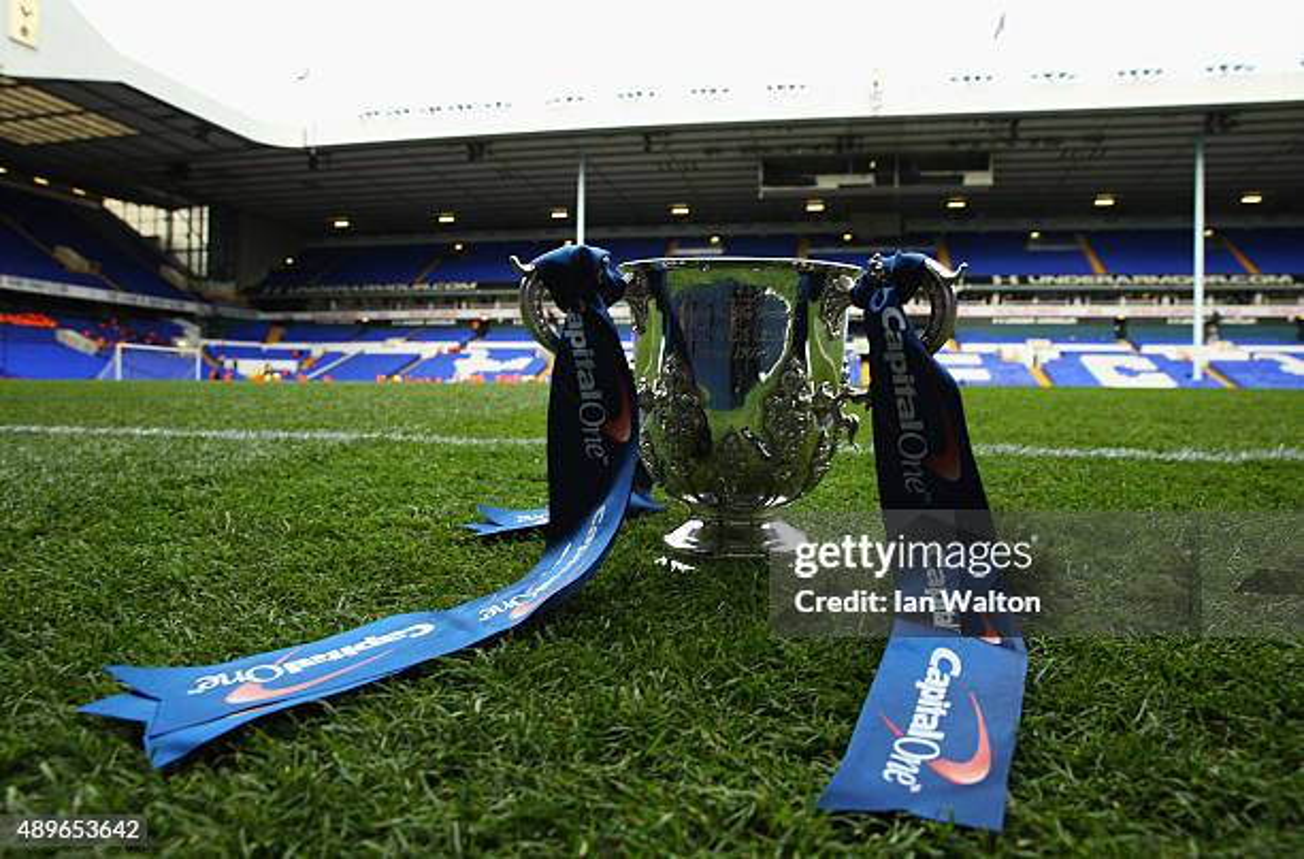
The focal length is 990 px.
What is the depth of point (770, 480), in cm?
94.3
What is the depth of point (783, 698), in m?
0.62
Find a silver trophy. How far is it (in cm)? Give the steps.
Location: (744, 384)
Opposite edges: (680, 550), (791, 261)
Span in the image = √((791 − 680)² + (550 − 261)²) = 310 px
Actual span ≈ 29.1 cm
Depth = focal length × actual span ÷ span in the image = 990 × 29.1 ÷ 310 = 92.9 cm
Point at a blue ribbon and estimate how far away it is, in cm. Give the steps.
Location: (936, 655)
Opposite edges: (906, 254), (944, 817)
Span in the image = √((944 − 906)² + (817 − 254)²) = 564 px
Actual span ≈ 37.1 cm
Depth = focal length × actual span ÷ span in the image = 990 × 37.1 ÷ 564 = 65.1 cm
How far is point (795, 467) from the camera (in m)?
0.94
